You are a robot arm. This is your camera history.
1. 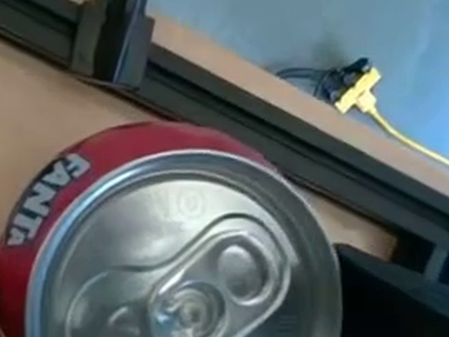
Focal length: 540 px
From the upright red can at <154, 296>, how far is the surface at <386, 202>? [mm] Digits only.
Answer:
168
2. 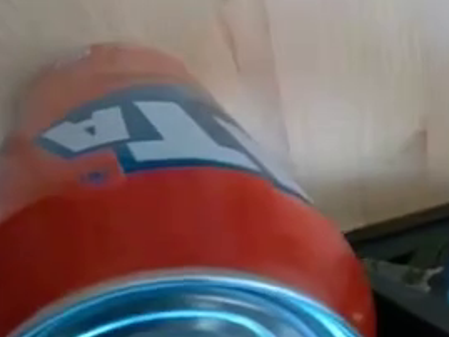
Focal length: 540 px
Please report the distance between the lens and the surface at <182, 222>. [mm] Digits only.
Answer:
69
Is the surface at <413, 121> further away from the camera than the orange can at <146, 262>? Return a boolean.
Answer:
true
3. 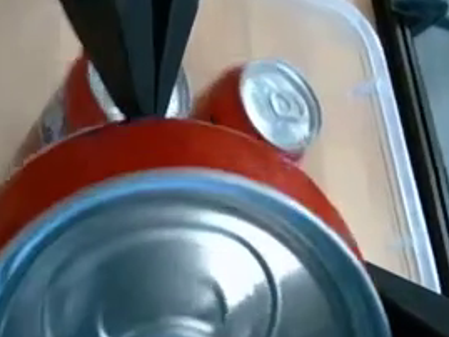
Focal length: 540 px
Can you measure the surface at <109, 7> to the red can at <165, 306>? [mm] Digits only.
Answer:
89
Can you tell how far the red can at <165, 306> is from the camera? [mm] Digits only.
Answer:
78
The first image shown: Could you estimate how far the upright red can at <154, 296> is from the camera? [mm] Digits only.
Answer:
86
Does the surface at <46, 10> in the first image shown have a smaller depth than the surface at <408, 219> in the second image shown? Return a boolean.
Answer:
true
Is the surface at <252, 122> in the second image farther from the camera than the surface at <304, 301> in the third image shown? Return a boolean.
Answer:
true
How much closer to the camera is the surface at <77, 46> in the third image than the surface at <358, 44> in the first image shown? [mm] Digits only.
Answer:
775
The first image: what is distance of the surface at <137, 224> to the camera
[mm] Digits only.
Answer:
87
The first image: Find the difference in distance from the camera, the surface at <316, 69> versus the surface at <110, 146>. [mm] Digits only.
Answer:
1064
